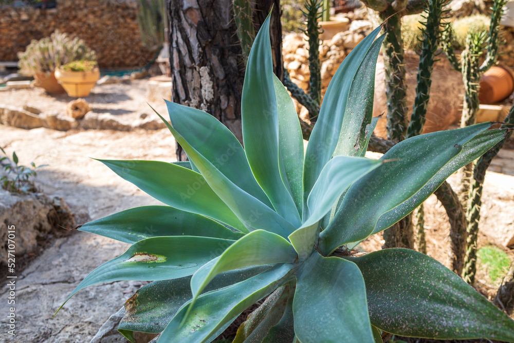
nearer the camera, the small green leafy plant @ 53,53 or the leaf with white speckles @ 393,183: the leaf with white speckles
camera-to-agave leaf @ 264,126 distance: 3 ft
depth at the green cactus stem @ 394,76: 4 ft
distance camera to the terracotta flower pot @ 77,82: 15 ft
